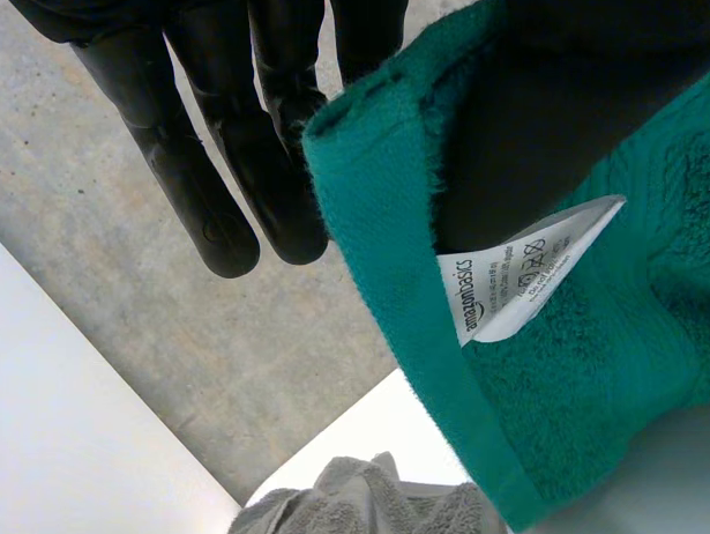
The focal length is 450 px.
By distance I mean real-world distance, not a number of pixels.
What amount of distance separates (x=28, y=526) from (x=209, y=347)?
287 mm

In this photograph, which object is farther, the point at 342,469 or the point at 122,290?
the point at 122,290

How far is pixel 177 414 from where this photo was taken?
0.632 meters

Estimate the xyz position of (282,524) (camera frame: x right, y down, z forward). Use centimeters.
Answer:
(-5.0, 17.7, 31.0)

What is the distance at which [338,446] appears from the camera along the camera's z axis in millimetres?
559

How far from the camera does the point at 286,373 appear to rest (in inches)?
25.26

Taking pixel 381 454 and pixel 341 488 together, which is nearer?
pixel 341 488

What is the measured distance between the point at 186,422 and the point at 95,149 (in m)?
0.395

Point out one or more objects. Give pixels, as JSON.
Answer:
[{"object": "white label", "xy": [524, 282]}]

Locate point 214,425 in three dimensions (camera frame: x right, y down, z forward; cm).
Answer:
(-19.9, 22.5, 63.7)

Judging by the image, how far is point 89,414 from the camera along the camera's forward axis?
20.38 inches

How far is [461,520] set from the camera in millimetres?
260

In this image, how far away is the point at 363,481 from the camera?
0.334 metres

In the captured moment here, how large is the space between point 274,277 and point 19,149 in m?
0.379

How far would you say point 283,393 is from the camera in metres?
0.642

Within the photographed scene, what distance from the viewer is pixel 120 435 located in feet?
1.760

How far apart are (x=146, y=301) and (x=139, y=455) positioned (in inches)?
7.89

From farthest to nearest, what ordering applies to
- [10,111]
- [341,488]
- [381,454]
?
1. [10,111]
2. [381,454]
3. [341,488]
